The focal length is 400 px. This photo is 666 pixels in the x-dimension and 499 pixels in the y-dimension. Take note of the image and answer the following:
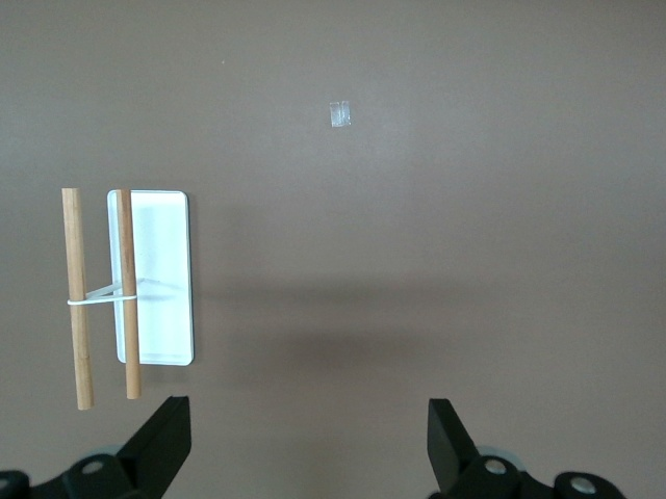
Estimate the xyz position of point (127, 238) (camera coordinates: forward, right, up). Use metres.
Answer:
(0.442, -0.230, 0.017)

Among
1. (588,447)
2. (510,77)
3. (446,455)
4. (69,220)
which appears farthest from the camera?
(588,447)

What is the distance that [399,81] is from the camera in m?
0.506

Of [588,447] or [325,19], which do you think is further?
[588,447]

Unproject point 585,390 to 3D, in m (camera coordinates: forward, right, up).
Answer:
(0.541, 0.337, -0.185)

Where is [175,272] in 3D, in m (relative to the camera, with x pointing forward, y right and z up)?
(0.544, -0.218, -0.026)

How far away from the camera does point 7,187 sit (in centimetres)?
54.5

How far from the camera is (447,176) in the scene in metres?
0.517

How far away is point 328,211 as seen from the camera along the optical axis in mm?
529

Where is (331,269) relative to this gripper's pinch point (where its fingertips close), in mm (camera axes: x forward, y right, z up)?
(374, 4, 41)

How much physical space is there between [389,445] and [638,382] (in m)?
0.346

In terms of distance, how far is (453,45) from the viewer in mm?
497

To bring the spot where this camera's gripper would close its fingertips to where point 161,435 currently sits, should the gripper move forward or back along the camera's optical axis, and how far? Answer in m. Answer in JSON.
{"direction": "back", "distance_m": 0.039}

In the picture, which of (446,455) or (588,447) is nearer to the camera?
(446,455)

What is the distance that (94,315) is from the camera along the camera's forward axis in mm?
561

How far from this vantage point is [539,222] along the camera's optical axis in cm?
51.8

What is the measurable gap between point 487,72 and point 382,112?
0.139 m

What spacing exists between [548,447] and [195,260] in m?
0.550

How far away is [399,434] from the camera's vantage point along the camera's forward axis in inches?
22.07

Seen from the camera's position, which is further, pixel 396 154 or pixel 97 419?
pixel 97 419

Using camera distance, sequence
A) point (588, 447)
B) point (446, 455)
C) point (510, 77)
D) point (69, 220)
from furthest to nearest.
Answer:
1. point (588, 447)
2. point (510, 77)
3. point (69, 220)
4. point (446, 455)

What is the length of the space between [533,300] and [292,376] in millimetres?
339

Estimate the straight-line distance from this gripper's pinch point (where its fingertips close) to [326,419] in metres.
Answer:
0.434

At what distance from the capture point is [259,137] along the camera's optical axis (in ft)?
1.712

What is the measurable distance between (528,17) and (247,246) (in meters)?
0.455

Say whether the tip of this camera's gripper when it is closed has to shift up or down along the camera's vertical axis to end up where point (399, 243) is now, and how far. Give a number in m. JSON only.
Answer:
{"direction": "up", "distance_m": 0.076}

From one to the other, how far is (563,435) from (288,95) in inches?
23.15
